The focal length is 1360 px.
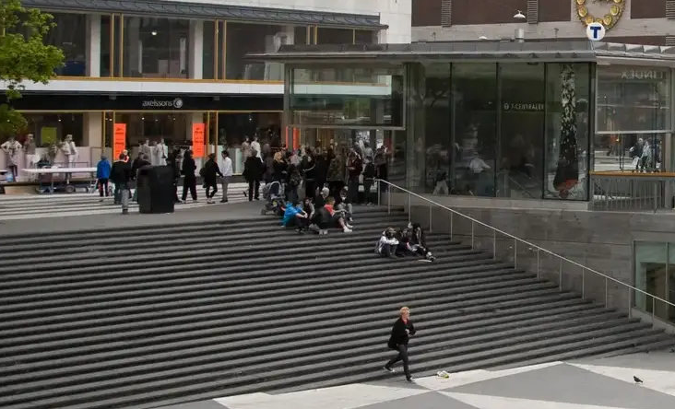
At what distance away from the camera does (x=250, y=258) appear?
3129 cm

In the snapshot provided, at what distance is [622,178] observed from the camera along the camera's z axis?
34341 mm

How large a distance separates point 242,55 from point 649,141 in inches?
702

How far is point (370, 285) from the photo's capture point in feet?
103

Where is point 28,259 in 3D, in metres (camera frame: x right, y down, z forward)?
(-6.46, 1.15, 28.45)

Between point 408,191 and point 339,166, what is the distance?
2.15m

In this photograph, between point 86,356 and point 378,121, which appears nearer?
point 86,356

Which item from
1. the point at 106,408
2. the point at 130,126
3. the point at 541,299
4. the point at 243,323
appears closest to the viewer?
the point at 106,408

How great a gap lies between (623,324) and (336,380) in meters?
9.79

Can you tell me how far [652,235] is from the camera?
3391 centimetres

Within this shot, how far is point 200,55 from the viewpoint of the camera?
48.3m

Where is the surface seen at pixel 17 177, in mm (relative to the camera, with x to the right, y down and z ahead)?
(-9959, -845, 42406)

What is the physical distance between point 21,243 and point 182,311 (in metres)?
4.19

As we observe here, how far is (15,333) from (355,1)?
30.3m

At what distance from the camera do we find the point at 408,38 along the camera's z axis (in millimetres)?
54062

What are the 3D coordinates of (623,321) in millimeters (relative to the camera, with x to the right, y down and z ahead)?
(7050, 2895, 33391)

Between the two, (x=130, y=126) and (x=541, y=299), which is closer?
(x=541, y=299)

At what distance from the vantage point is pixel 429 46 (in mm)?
36408

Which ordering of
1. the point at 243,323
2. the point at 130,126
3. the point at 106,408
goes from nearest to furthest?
the point at 106,408 < the point at 243,323 < the point at 130,126

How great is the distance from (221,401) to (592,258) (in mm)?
13160

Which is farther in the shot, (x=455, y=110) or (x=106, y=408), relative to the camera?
(x=455, y=110)

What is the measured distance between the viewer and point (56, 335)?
2539 centimetres

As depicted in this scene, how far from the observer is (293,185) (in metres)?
35.2
